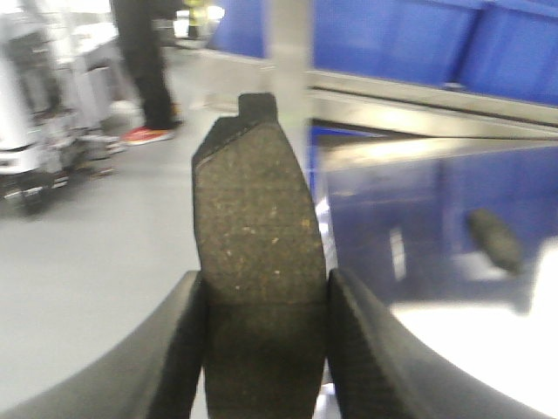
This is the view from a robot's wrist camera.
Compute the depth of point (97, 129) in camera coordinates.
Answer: 2.408 m.
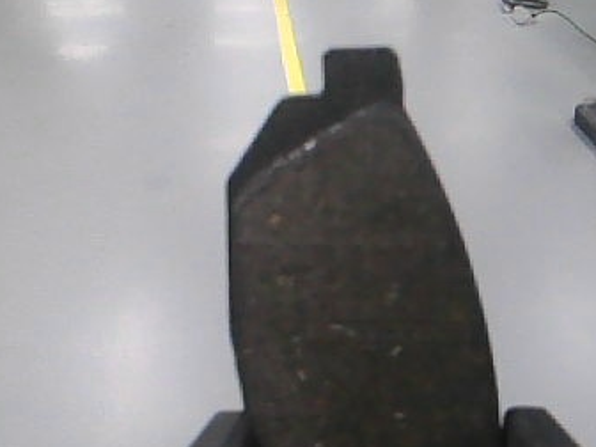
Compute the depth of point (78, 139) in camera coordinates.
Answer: 2.579 m.
